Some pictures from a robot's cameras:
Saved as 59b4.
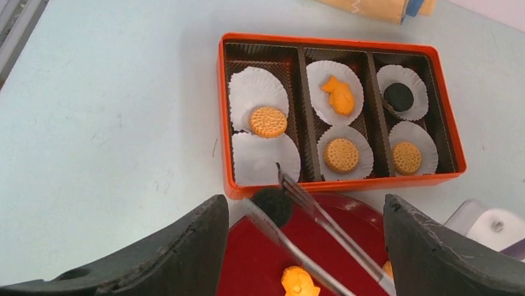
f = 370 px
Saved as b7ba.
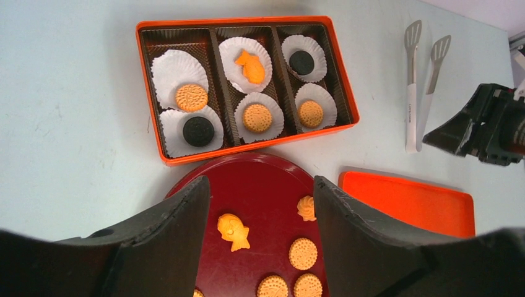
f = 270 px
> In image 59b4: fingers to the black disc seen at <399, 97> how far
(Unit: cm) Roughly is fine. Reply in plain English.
About 44 centimeters from the black disc seen at <399, 97>.
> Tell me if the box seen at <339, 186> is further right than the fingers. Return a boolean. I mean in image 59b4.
True
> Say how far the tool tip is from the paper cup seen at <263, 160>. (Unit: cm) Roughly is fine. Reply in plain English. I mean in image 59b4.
It's 32 centimeters.
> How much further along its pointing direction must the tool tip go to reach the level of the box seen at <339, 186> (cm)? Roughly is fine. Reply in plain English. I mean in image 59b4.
Approx. 17 centimeters.
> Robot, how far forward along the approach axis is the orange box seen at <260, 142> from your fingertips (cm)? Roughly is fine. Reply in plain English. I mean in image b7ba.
Close to 17 centimeters.
